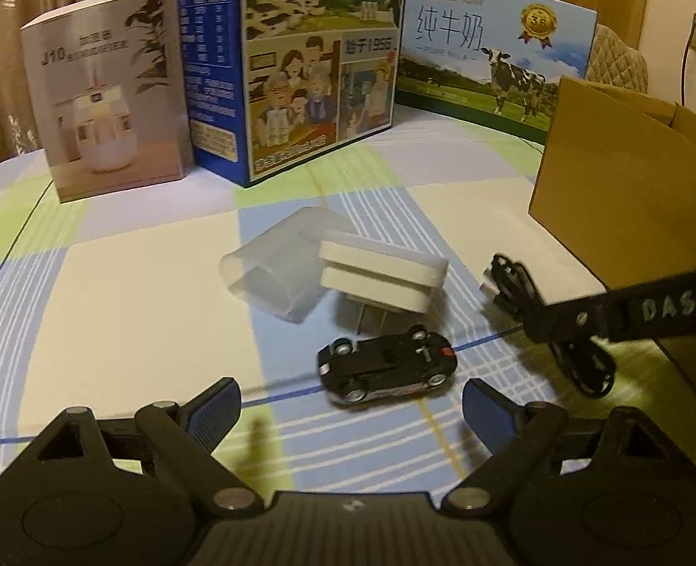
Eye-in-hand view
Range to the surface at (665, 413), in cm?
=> Depth: 17.1cm.
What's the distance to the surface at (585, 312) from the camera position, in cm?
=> It's 14.4cm away.
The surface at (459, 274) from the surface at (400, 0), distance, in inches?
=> It comes to 12.1in.
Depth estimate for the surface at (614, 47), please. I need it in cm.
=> About 56.7cm.
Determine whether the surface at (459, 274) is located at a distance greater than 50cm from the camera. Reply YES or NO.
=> NO
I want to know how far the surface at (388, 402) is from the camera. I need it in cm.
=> I'd say 18.4cm.
